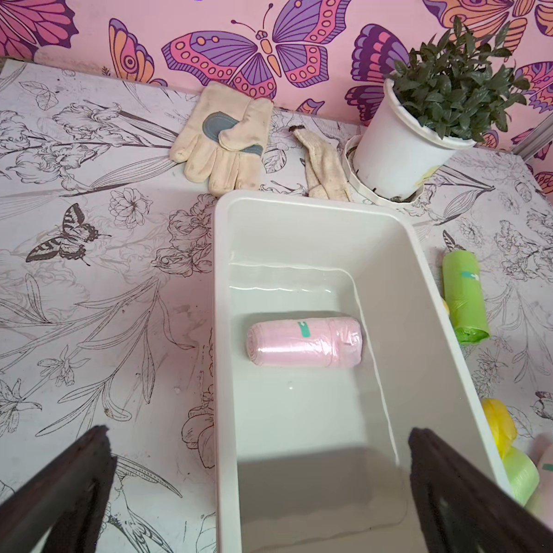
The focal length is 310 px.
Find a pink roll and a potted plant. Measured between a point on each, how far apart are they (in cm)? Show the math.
Pink roll: pixel (309, 342), depth ≈ 34.9 cm
Potted plant: pixel (448, 97), depth ≈ 40.3 cm
Gap across the image ≈ 34.5 cm
Depth gap = 40.3 - 34.9 = 5.4 cm
Distance = √(gap across the image² + depth gap²) = √(34.5² + 5.4²) = 34.9 cm
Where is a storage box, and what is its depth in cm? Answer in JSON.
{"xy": [312, 429], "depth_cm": 34.8}
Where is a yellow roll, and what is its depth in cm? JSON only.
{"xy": [497, 413], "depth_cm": 36.6}
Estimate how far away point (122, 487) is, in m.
0.283
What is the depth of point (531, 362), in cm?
47.8
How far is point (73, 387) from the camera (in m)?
0.308
